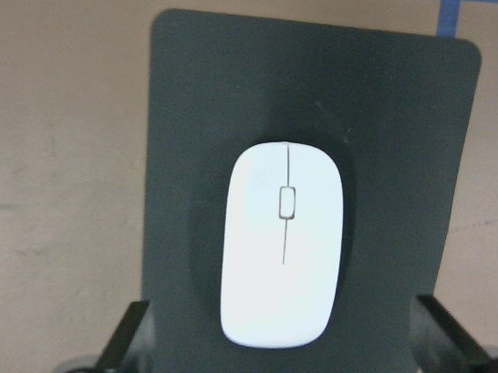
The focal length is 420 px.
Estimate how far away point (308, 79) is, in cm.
21.2
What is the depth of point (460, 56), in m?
0.21
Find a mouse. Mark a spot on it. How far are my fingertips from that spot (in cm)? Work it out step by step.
Where the fingertips would meet: at (279, 306), depth ~ 16.0 cm
Mouse: at (284, 227), depth ~ 20.2 cm
Ahead = object depth - fingertip depth = 20.2 - 16.0 = 4.2 cm
Right of the fingertips ~ 0.5 cm
Down from the fingertips ~ -2.3 cm
Total distance = sqrt(ahead**2 + right**2 + down**2) = sqrt(4.2**2 + 0.5**2 + (-2.3)**2) = 4.8 cm
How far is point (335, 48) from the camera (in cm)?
20.9
